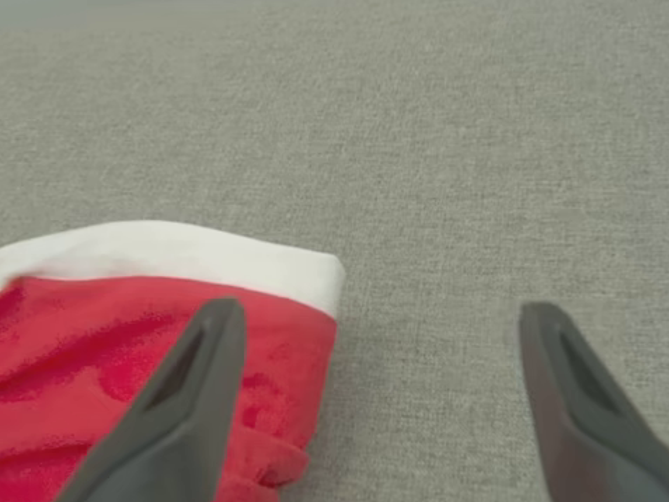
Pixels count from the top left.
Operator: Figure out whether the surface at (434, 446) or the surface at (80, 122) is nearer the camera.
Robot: the surface at (434, 446)
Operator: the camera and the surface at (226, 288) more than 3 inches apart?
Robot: yes
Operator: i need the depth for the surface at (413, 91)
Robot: 11.9 inches
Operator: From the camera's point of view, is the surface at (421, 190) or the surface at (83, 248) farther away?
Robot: the surface at (421, 190)
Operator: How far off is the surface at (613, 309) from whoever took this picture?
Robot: 8.3 inches
